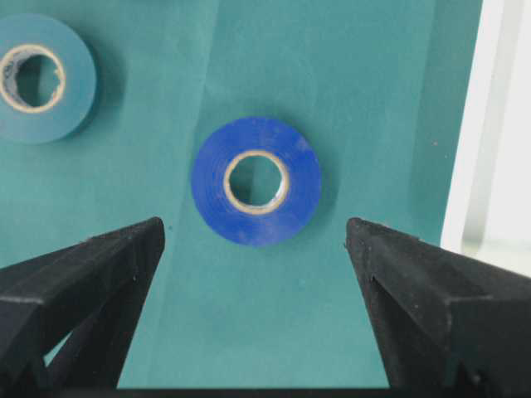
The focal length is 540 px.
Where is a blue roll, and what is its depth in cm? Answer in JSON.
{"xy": [255, 180], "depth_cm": 31.2}
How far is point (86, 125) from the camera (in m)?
0.303
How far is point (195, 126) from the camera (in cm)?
30.9
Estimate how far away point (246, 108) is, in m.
0.309
